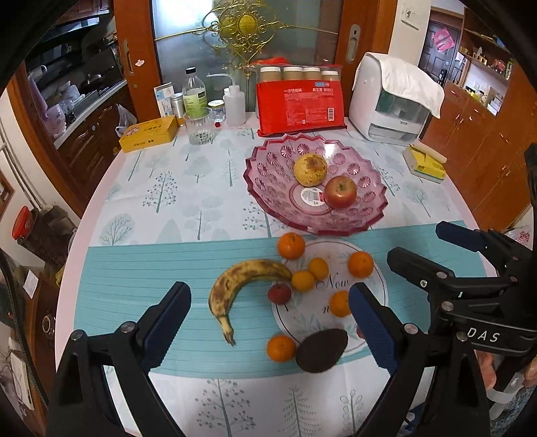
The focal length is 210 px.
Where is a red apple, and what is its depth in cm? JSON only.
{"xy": [340, 192], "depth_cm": 35.6}
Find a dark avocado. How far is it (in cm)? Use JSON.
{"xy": [322, 350], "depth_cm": 21.9}
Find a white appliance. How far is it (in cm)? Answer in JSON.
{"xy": [393, 101], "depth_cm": 44.8}
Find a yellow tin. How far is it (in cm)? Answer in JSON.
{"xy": [149, 133], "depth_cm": 50.0}
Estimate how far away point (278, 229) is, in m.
0.377
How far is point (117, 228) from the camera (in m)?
0.365
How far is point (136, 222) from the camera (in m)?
0.375
